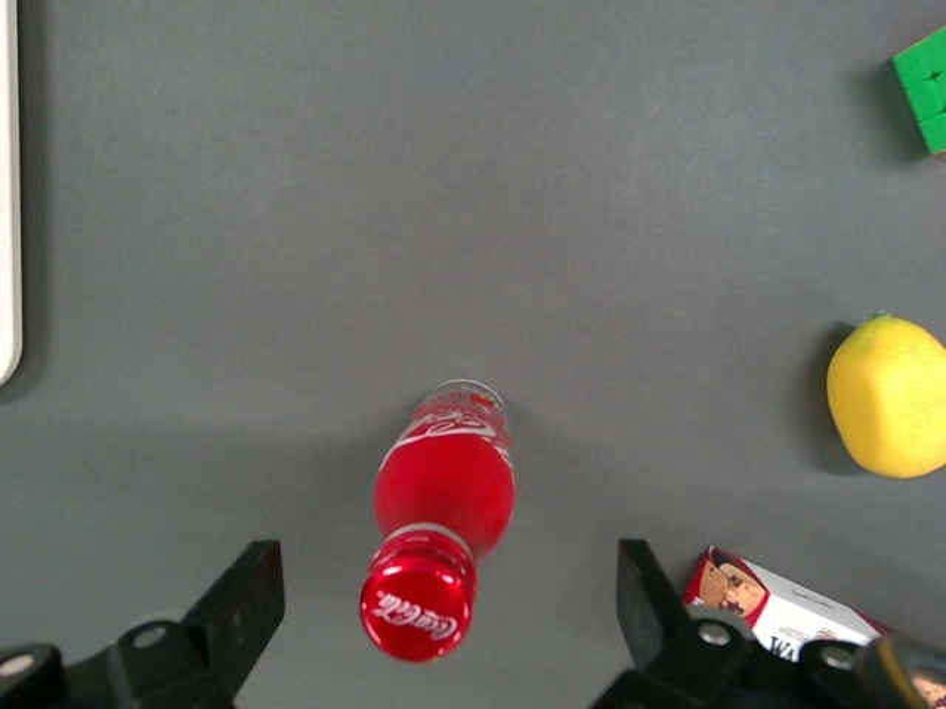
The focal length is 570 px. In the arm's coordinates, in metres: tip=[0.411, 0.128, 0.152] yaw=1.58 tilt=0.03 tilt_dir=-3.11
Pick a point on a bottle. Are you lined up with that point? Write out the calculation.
Bottle: pixel (445, 488)
Spot straight below the gripper: (444, 550)
Gap right in the image: about -0.002 m
Gap up in the image: about 0.008 m
Image right, in the arm's axes = (cos(yaw), sin(yaw)) = (cos(1.58), sin(1.58)) = (-0.009, 1.000)
Image up, in the arm's axes = (-sin(yaw), cos(yaw)) = (-1.000, -0.009)
Move = gap right * image right + gap up * image up = -0.002 * (-0.009, 1.000) + 0.008 * (-1.000, -0.009) = (-0.008, -0.002) m
Target = tip + move = (0.411, 0.128) + (-0.008, -0.002) = (0.403, 0.126) m
Distance to move = sqrt((-0.008)^2 + (-0.002)^2) = 0.008 m
Lined up (within 0.02 m)? 0.008 < 0.02, so yes
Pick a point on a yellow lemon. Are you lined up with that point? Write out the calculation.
Yellow lemon: pixel (889, 368)
Spot straight below the gripper: (444, 550)
Gap right in the image: about 0.207 m
Gap up in the image: about 0.031 m
Image right, in the arm's axes = (cos(yaw), sin(yaw)) = (cos(1.58), sin(1.58)) = (-0.009, 1.000)
Image up, in the arm's axes = (-sin(yaw), cos(yaw)) = (-1.000, -0.009)
Move = gap right * image right + gap up * image up = 0.207 * (-0.009, 1.000) + 0.031 * (-1.000, -0.009) = (-0.033, 0.207) m
Target = tip + move = (0.411, 0.128) + (-0.033, 0.207) = (0.378, 0.335) m
Distance to move = sqrt((-0.033)^2 + 0.207^2) = 0.210 m
Lined up (within 0.02 m)? 0.210 >= 0.02, so no
